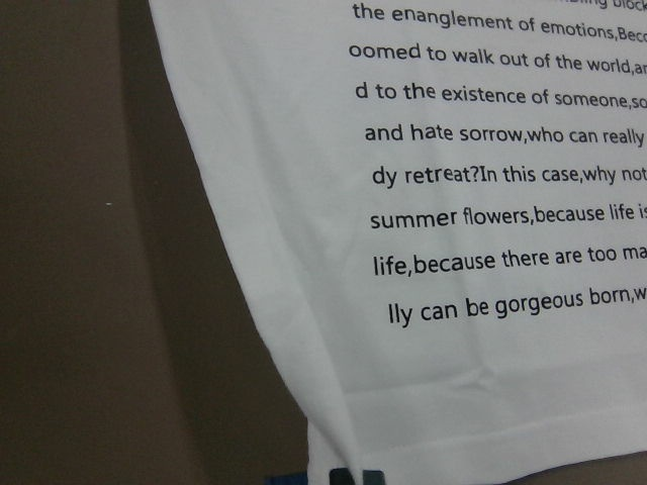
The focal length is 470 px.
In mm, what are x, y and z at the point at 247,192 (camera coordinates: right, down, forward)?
(-34, -24, 210)

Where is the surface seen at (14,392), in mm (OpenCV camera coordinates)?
(-119, 57, 181)

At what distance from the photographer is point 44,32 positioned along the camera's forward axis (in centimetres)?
20.7

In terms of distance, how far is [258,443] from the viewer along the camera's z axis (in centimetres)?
19.8

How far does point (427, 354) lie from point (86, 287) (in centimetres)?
15.3

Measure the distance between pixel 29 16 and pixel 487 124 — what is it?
226mm

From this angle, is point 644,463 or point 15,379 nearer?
point 15,379

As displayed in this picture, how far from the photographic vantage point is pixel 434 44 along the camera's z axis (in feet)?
0.831

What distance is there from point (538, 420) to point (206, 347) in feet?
0.532

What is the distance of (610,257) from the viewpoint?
257mm

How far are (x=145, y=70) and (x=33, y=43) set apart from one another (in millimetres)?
47

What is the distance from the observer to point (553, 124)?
0.864 feet

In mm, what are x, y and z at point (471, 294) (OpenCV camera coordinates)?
(73, 24, 232)

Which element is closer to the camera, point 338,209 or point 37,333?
point 37,333

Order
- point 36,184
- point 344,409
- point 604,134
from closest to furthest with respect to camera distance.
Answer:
point 344,409 → point 36,184 → point 604,134

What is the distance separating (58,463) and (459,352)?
176 mm

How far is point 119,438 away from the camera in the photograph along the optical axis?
18.6 cm

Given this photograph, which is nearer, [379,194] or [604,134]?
[379,194]

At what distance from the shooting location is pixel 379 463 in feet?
0.680

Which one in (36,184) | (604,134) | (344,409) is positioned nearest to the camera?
(344,409)

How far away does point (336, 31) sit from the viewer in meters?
0.241

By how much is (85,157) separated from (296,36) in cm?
11.6

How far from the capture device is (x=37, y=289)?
189 millimetres
